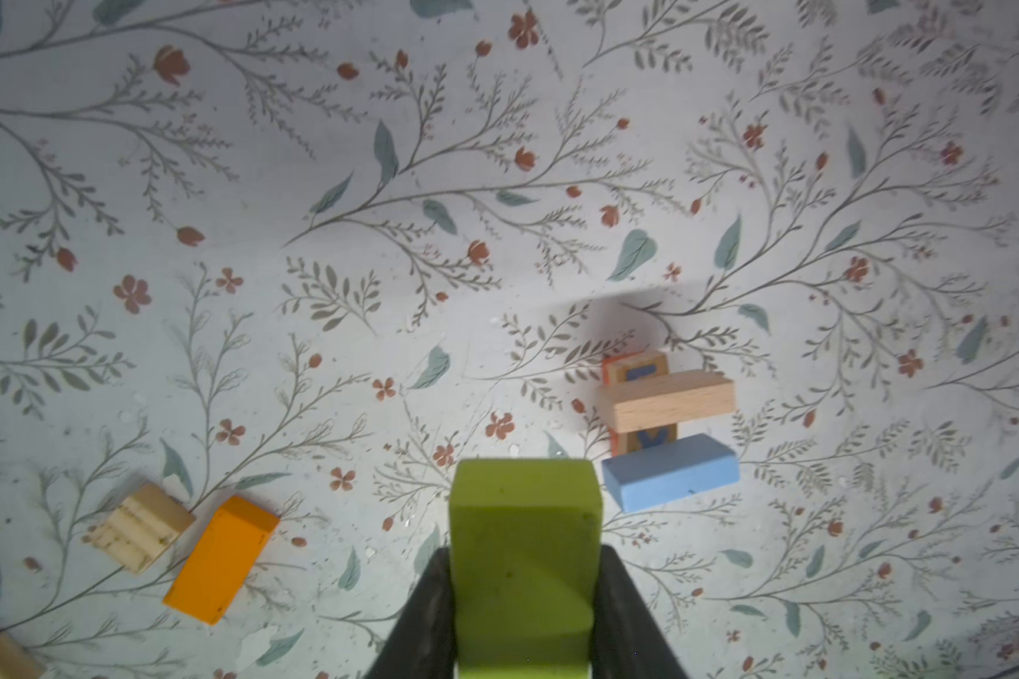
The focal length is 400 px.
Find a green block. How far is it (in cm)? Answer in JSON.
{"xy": [527, 507], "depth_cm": 7.5}
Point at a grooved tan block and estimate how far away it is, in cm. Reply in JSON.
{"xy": [680, 397], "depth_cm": 18.3}
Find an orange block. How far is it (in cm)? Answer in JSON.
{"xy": [216, 569], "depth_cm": 20.9}
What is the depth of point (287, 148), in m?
0.201
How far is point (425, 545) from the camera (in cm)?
23.7
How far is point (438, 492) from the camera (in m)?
0.234
